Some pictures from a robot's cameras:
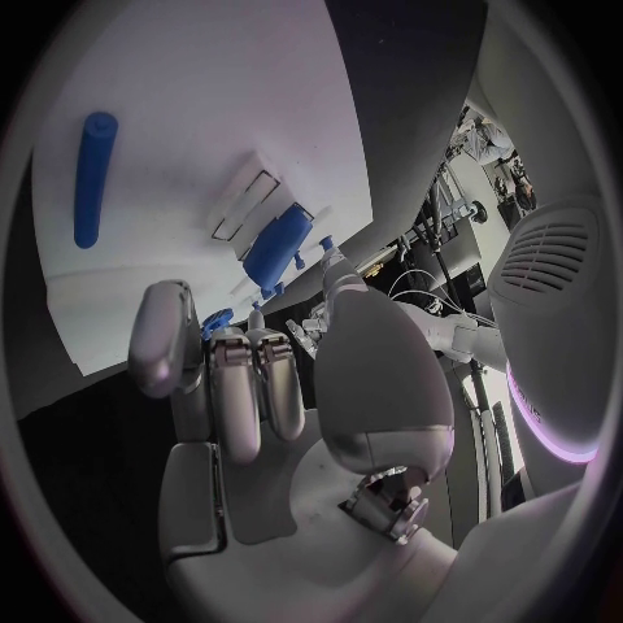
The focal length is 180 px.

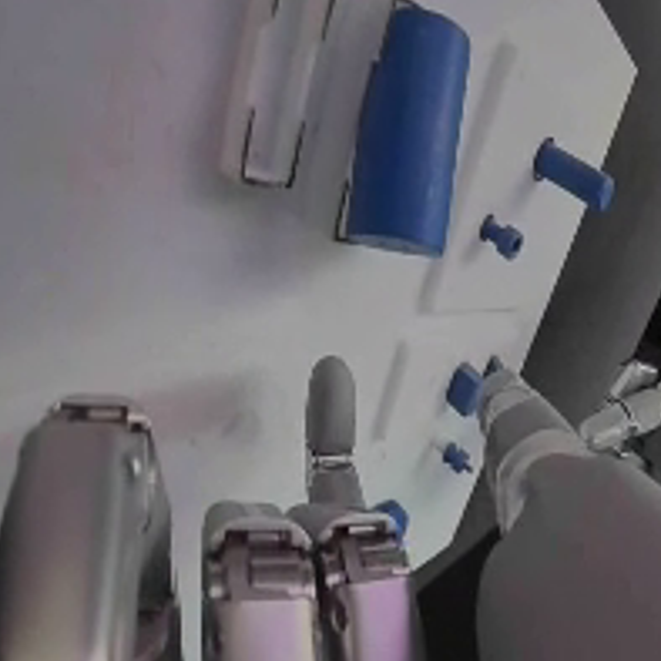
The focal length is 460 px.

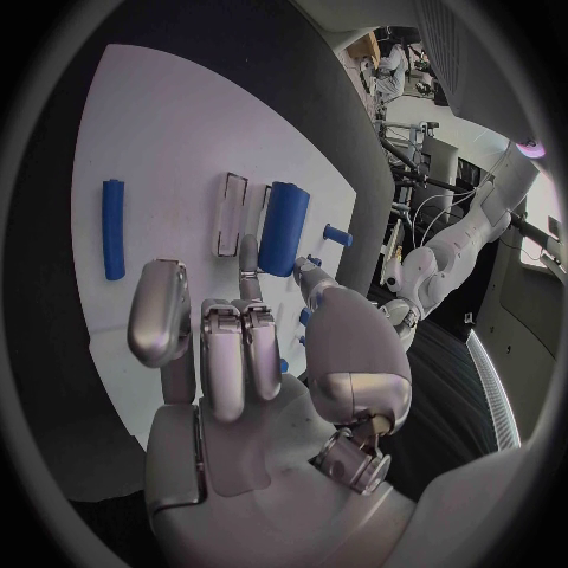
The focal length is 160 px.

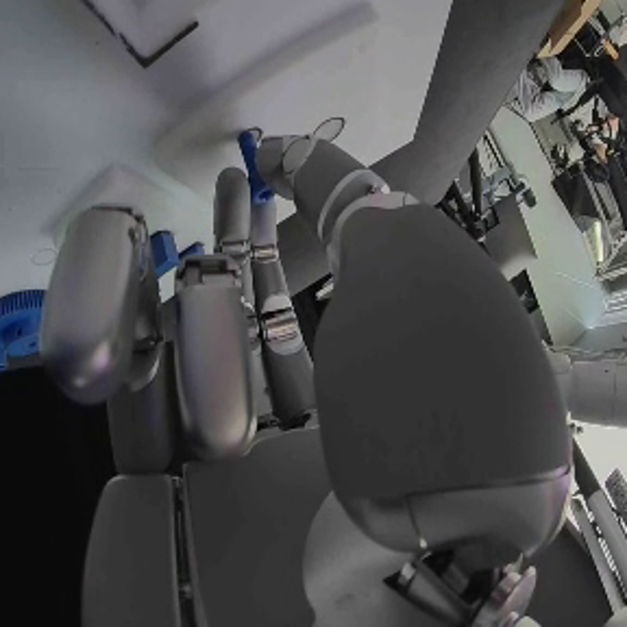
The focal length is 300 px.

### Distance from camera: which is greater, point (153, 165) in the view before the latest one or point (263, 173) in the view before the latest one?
point (263, 173) in the view before the latest one

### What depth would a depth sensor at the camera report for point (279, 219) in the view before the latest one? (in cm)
11.4

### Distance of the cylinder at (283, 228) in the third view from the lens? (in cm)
11.6

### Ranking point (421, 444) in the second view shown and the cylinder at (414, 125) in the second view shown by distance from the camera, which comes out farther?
point (421, 444) in the second view shown

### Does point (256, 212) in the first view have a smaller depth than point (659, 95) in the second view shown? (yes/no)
Yes.

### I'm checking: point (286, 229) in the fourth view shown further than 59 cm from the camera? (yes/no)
No.

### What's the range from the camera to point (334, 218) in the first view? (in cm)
20.7

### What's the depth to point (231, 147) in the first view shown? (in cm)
7.4

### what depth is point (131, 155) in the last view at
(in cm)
10.5

